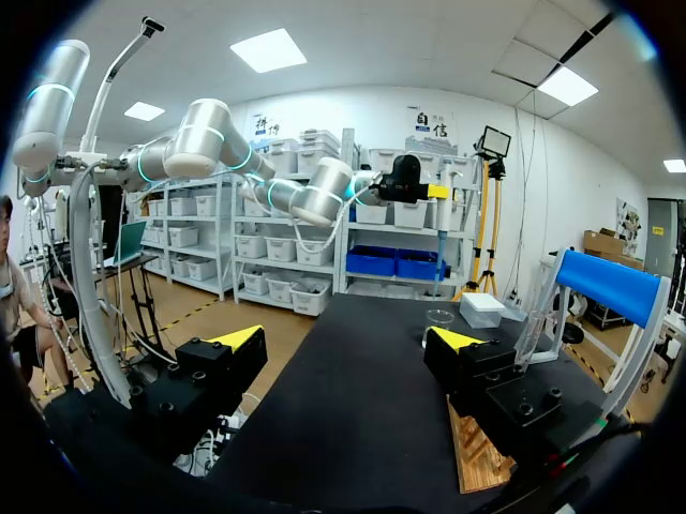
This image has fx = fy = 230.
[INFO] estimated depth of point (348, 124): 2.29 m
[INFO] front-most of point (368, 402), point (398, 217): point (368, 402)
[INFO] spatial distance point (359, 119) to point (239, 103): 1.84 m
